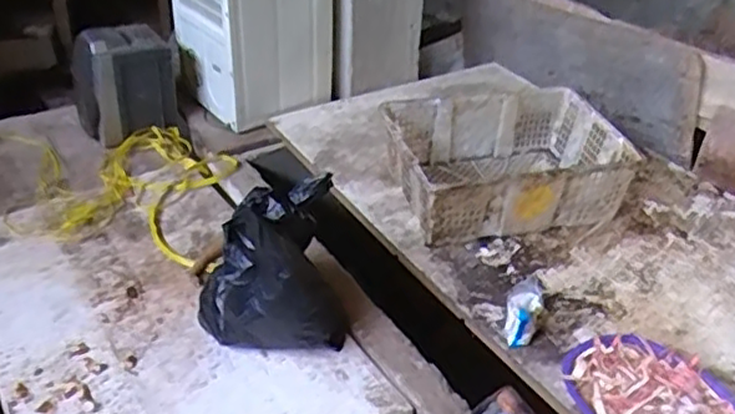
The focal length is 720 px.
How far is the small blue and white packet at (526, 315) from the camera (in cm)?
127.4
